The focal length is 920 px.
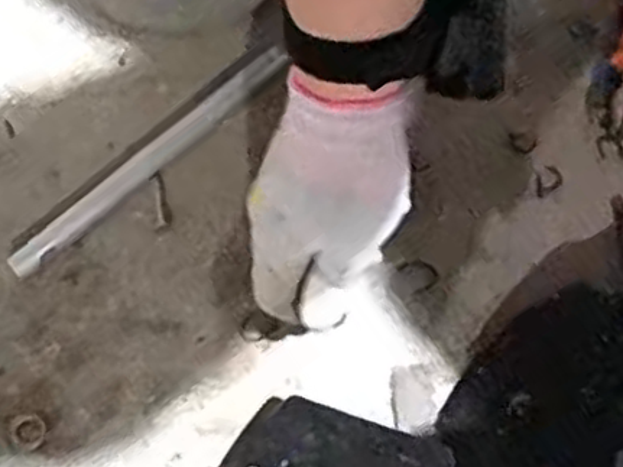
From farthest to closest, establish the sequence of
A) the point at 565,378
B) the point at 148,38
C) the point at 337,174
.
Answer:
the point at 148,38
the point at 565,378
the point at 337,174

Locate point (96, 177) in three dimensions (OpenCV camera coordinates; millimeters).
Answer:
(-148, -39, 620)

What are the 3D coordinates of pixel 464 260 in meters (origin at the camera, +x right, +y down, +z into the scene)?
(0.098, 0.018, 0.619)

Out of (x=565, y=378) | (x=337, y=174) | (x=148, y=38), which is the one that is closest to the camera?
(x=337, y=174)

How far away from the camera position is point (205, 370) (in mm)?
578

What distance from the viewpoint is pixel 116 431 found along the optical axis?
1.835 ft

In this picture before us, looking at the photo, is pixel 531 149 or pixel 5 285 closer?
pixel 5 285

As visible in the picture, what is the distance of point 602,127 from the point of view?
25.61 inches

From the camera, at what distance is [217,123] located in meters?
0.636

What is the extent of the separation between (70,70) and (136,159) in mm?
106

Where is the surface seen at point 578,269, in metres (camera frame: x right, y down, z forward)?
(0.166, 0.022, 0.613)

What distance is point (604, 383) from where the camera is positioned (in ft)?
1.835

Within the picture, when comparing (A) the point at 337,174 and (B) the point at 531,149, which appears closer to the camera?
(A) the point at 337,174

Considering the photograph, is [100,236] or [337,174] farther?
[100,236]

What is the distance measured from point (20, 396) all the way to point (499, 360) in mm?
296

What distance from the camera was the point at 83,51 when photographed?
2.196ft

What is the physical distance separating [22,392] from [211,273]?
142 mm

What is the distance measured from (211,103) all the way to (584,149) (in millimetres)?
252

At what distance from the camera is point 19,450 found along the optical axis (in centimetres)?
54.8

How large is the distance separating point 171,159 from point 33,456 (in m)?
0.214

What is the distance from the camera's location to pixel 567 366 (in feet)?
1.883

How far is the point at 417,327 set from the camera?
23.63 inches

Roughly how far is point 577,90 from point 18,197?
1.280ft
